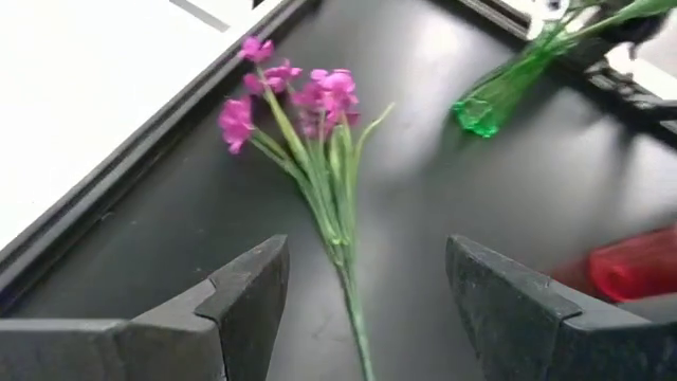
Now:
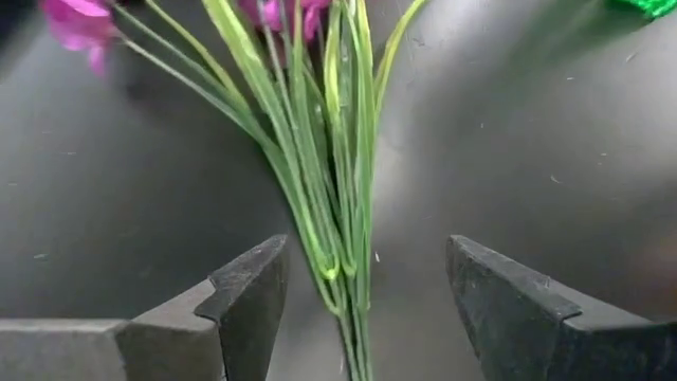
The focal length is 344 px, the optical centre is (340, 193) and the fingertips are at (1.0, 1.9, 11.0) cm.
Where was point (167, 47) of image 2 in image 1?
[266, 142]
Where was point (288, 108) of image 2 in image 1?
[315, 168]
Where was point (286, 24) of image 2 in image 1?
[315, 135]
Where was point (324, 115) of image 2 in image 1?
[330, 174]
